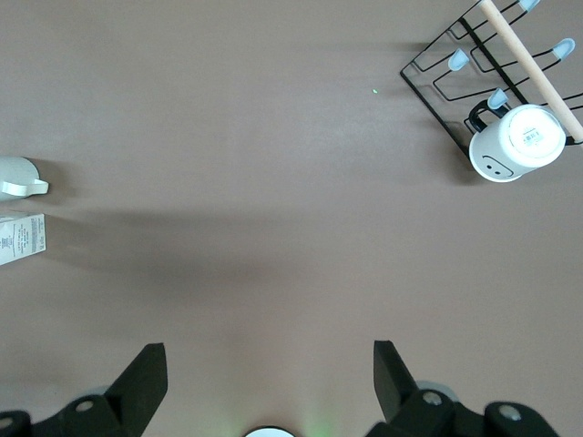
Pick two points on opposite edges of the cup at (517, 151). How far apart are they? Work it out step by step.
Physical span ≈ 10.0 cm
Edges: (517, 106), (517, 177)
Span in pixels = 177 − 106 = 71 px
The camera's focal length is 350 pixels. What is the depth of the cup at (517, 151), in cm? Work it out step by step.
Depth = focal length × physical span ÷ span in pixels = 350 × 10.0 ÷ 71 = 49.3 cm
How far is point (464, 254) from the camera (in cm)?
64.6
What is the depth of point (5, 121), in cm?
62.5
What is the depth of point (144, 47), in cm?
60.0
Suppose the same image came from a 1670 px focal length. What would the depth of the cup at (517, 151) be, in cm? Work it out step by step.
Depth = focal length × physical span ÷ span in pixels = 1670 × 10.0 ÷ 71 = 235.2 cm
